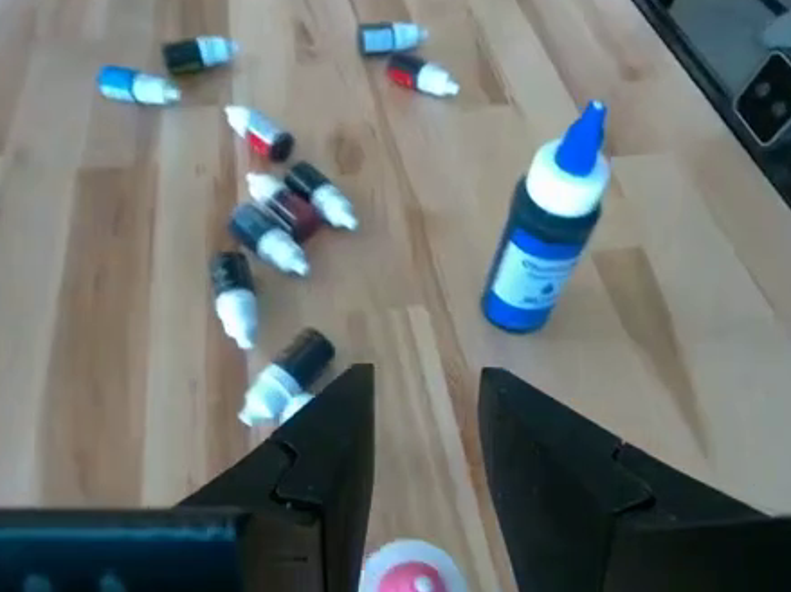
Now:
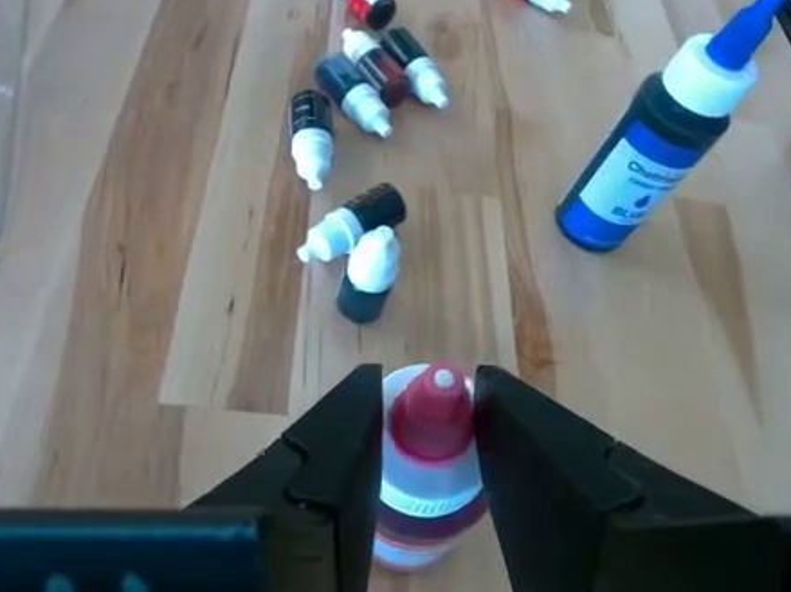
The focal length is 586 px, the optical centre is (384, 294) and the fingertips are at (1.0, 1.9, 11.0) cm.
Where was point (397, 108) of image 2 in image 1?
[311, 240]
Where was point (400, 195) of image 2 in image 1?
[326, 337]
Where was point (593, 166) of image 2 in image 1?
[496, 263]
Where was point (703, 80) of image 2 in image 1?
[561, 189]
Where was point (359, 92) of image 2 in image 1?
[271, 238]
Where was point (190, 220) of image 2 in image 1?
[137, 410]
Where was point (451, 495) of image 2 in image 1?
out of view
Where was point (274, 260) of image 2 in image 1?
[221, 426]
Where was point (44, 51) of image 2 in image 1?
out of view
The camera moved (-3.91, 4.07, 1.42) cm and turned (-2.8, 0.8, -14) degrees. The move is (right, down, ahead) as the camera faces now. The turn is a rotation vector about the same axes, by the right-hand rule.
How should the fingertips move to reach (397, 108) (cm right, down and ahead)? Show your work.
In image 1: (311, 240)
Lens distortion: small
With the camera's turn undone = (311, 240) rotated by (2.8, -0.8, 14) degrees = (321, 194)
Disparity in y = 194 − 108 = 86 px
Pixels from centre = 194 − 294 = -100 px
Depth = (focal length × move down − pixels from centre × move ahead) / disparity = (586 × 4.07 − (-100) × 1.42) / 86 = (2385.02 − (-142)) / 86 = 2527.02 / 86 = 29.4 cm
Right of the camera = (x − centre x) × depth / focal length = (397 − 384) × 29.4 / 586 = 0.7 cm
Down from the camera = (y − centre y) × depth / focal length = (108 − 294) × 29.4 / 586 = -9.3 cm
Offset = (right, down, depth) − fingertips = (0.7, -9.3, 29.4) − (1.0, 1.9, 11.0) = (-0.3, -11.2, 18.4) cm
Between the fingers? no
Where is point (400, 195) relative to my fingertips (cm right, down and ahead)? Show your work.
In image 1: (326, 337)
Lens distortion: small
With the camera's turn undone = (326, 337) rotated by (2.8, -0.8, 14) degrees = (313, 292)
Disparity in y = 292 − 195 = 97 px
Pixels from centre = 292 − 294 = -2 px
Depth = (focal length × move down − pixels from centre × move ahead) / disparity = (586 × 4.07 − (-2) × 1.42) / 97 = (2385.02 − (-2.84)) / 97 = 2387.86 / 97 = 24.6 cm
Right of the camera = (x − centre x) × depth / focal length = (400 − 384) × 24.6 / 586 = 0.7 cm
Down from the camera = (y − centre y) × depth / focal length = (195 − 294) × 24.6 / 586 = -4.2 cm
Offset = (right, down, depth) − fingertips = (0.7, -4.2, 24.6) − (1.0, 1.9, 11.0) = (-0.3, -6.1, 13.6) cm
Between the fingers? no
